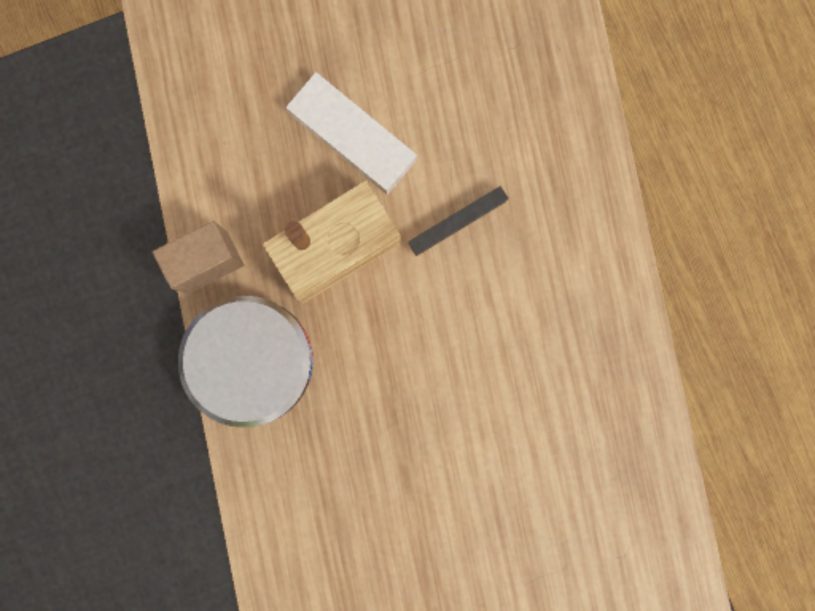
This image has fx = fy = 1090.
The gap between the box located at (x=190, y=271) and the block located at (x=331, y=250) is 2.0 centimeters.
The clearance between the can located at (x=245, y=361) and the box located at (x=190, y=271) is 1.7 centimeters.
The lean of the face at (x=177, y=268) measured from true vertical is 90°.
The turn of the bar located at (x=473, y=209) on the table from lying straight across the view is 31°.
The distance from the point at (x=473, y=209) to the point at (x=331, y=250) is 10.3 centimeters.
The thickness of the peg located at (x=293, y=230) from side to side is 1.1 centimeters.
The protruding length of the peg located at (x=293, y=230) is 5.6 centimeters.
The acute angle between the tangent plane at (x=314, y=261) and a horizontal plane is 0°.
